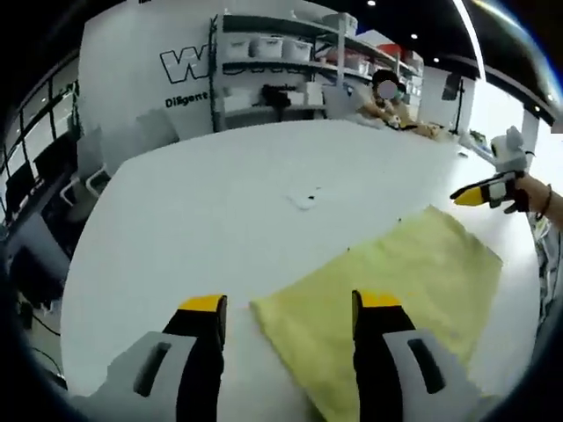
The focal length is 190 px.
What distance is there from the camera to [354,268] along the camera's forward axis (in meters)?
0.18

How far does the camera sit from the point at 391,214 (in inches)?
9.49

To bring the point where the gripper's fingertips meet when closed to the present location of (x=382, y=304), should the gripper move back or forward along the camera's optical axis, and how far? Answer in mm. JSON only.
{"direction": "back", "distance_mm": 43}

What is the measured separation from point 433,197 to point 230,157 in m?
0.46

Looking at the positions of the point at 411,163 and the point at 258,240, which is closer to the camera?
the point at 258,240

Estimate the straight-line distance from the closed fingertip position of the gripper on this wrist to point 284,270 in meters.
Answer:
0.06

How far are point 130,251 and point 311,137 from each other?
0.54 m

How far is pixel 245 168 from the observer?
1.257ft

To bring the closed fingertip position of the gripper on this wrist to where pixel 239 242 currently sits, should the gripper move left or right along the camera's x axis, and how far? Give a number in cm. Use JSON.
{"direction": "left", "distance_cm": 5.3}

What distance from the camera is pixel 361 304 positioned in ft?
0.28

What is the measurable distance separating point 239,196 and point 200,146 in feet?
1.27

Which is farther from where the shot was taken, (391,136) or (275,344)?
(391,136)

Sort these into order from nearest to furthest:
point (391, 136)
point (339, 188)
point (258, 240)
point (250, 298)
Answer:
point (250, 298) < point (258, 240) < point (339, 188) < point (391, 136)

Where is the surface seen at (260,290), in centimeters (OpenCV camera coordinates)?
(-2.4, 7.7, 16.8)

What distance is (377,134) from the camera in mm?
598

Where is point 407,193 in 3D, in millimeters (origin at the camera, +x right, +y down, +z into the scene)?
(220, -31, 283)

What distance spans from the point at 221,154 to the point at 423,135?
35.10 inches

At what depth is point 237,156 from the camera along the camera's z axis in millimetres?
445

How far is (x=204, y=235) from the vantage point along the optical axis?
23.1 cm

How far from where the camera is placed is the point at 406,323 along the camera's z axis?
0.06m

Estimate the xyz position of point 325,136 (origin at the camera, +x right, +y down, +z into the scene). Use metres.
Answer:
(0.127, -0.234, 0.547)

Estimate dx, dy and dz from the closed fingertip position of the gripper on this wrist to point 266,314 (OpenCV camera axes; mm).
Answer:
(-15, 41, 22)

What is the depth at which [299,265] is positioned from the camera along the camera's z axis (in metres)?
0.19

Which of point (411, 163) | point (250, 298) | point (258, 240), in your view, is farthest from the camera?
point (411, 163)

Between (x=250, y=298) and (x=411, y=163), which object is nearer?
(x=250, y=298)

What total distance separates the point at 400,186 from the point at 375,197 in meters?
0.08

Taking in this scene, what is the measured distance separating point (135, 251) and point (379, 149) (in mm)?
603
